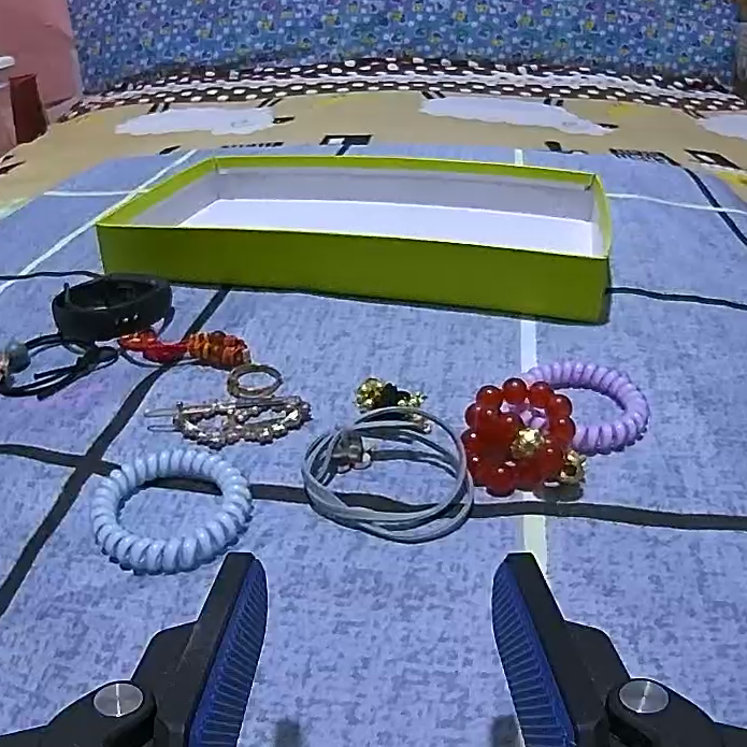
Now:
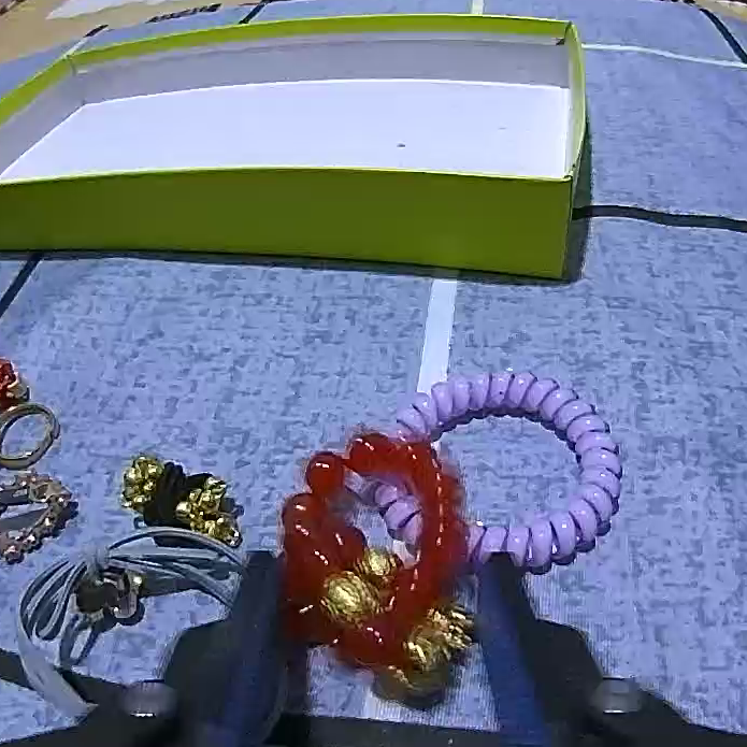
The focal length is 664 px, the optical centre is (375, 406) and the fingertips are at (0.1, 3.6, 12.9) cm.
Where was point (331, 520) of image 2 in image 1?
[499, 404]
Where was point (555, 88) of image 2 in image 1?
[581, 221]
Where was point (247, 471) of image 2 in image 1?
[428, 400]
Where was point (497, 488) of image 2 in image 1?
[576, 411]
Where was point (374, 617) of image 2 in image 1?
[541, 453]
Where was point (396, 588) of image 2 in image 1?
[549, 442]
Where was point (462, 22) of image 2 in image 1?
[513, 169]
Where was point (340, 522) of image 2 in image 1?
[508, 414]
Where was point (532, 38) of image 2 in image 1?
[567, 183]
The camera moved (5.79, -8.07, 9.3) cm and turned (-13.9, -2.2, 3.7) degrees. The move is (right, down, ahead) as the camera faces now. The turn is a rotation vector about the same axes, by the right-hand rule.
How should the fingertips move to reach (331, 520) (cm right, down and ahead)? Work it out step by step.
Match in image 1: (499, 404)
Lens distortion: small
Corrected for the turn = (499, 404) rotated by (13.9, 2.2, -3.7) degrees = (524, 230)
Shift in y = 230 - 520 = -290 px
Pixels from centre = 230 - 406 = -176 px
Depth = (focal length * move down - pixels from centre * move ahead) / shift = (664 * (-8.07) - (-176) * 9.3) / (-290) = (-5358.48 - (-1636.8)) / (-290) = -3721.68 / (-290) = 12.8 cm
Right of the camera = (x - centre x) * depth / focal length = (331 - 375) * 12.8 / 664 = -0.8 cm
Down from the camera = (y - centre y) * depth / focal length = (520 - 406) * 12.8 / 664 = 2.2 cm
From the fingertips = (right, down, depth) - fingertips = (-0.8, 2.2, 12.8) - (0.1, 3.6, 12.9) = (-0.9, -1.4, -0.1) cm
Is that point where the fingertips would close? maybe
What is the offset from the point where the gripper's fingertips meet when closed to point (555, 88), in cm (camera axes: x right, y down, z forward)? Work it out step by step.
Match in image 1: (581, 221)
Lens distortion: too large to triangulate
Depth ≈ 26.8 cm
Right of the camera ≈ 8.1 cm
Down from the camera ≈ -14.4 cm
From the fingertips = (right, down, depth) - fingertips = (8.1, -14.4, 26.8) - (0.1, 3.6, 12.9) = (8.0, -18.0, 13.9) cm
Is that point where the fingertips would close? no
